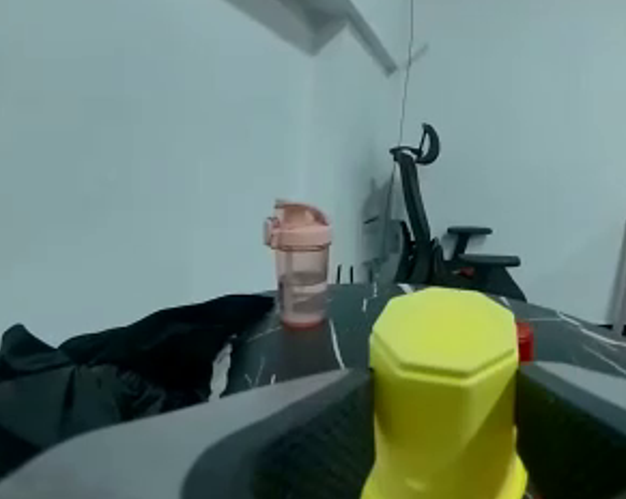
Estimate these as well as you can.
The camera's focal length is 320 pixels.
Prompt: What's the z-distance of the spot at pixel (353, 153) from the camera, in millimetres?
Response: It's about 1252 mm away.

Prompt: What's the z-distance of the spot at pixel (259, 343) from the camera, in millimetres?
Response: It's about 460 mm away.

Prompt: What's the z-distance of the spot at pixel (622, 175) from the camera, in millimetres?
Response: It's about 1145 mm away.

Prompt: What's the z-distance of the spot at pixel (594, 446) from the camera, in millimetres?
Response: It's about 55 mm away.

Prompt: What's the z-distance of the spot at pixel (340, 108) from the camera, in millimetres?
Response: It's about 1072 mm away.

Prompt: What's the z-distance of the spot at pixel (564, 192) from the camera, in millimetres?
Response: It's about 1317 mm away.

